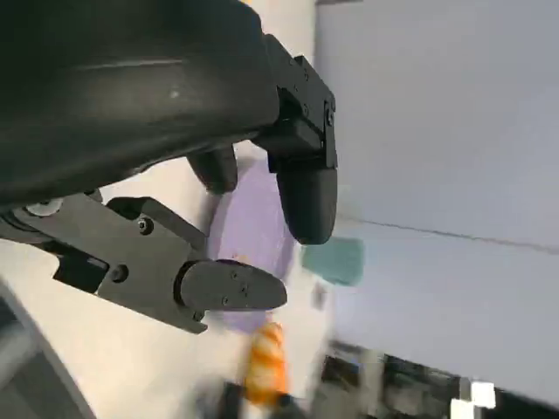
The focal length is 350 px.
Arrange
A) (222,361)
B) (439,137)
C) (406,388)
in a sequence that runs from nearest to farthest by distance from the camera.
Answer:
(222,361) → (439,137) → (406,388)

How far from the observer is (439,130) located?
54.9 centimetres

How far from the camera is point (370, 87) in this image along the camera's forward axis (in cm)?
57.1

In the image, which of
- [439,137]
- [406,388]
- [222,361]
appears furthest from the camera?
[406,388]

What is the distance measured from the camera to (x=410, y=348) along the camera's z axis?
2.525ft

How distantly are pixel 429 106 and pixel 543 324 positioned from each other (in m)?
0.443

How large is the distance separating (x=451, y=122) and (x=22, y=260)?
1.840ft

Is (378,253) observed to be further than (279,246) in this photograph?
Yes

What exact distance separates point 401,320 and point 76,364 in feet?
2.209

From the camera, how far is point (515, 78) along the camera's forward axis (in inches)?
18.63

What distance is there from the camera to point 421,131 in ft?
1.845

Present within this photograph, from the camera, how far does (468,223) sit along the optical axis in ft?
1.948

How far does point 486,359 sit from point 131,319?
2.346 feet

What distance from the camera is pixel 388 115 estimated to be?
1.893ft

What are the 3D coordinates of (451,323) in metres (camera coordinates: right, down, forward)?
(0.339, 0.230, 0.695)

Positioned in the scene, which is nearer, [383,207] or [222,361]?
[222,361]

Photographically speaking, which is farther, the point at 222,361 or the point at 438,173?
the point at 438,173

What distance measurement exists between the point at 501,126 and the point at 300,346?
19.62 inches

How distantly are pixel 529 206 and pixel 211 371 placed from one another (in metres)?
0.528

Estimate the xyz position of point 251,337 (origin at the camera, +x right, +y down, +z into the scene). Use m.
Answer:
(-0.043, 0.170, 0.459)

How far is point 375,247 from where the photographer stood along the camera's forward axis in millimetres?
702

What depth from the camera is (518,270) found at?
23.17 inches

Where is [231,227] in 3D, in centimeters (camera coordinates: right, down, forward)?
(-5.5, 1.7, 35.7)
